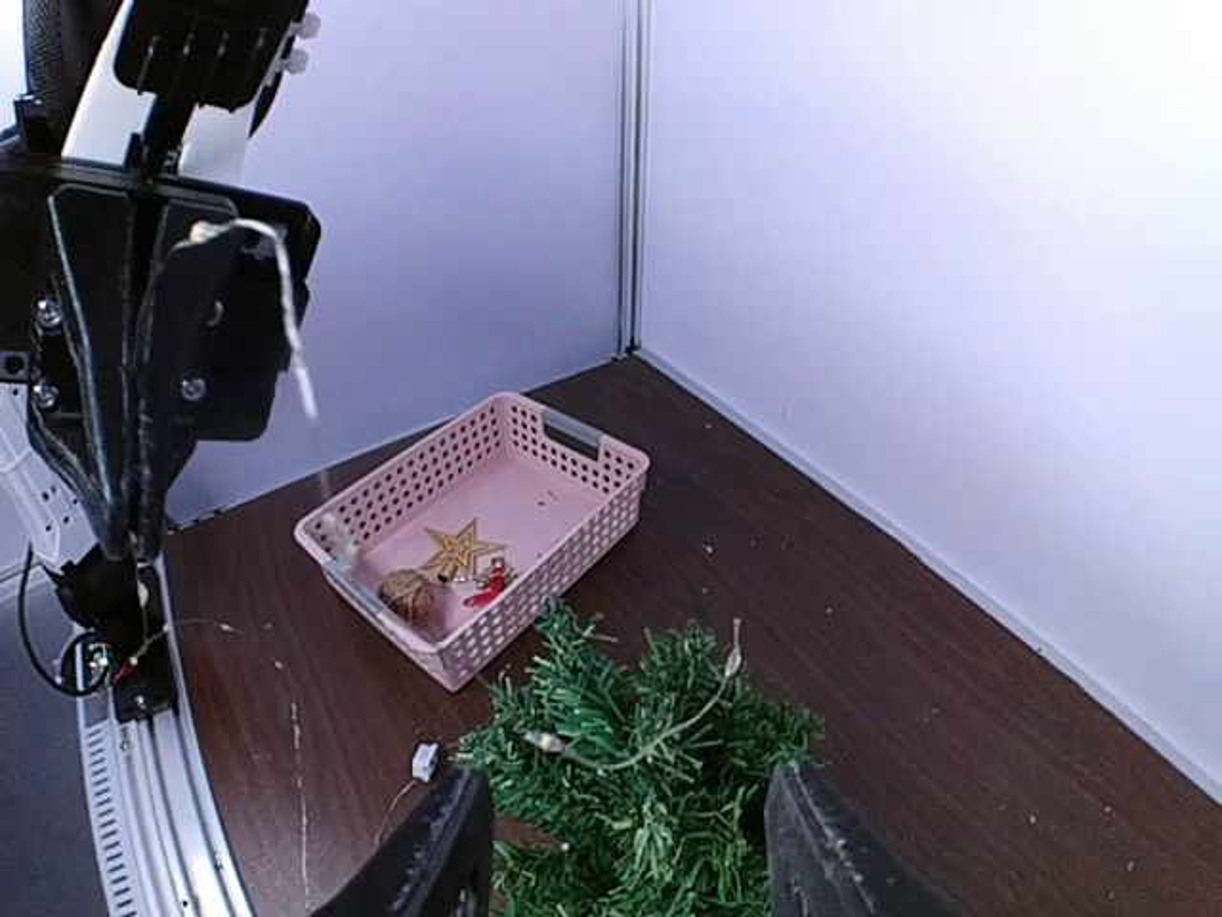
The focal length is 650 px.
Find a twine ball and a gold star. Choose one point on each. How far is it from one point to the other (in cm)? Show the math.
Twine ball: pixel (405, 591), depth: about 53.6 cm
Gold star: pixel (461, 549), depth: about 64.1 cm
Gap across the image: about 3.4 cm
Depth gap = 64.1 - 53.6 = 10.5 cm
Total distance = sqrt(gap across the image^2 + depth gap^2) = sqrt(3.4^2 + 10.5^2) = 11.0 cm
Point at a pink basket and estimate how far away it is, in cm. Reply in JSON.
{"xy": [554, 488], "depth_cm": 71.9}
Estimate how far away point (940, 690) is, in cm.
51.5
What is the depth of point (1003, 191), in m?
0.465
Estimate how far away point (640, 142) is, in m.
0.817
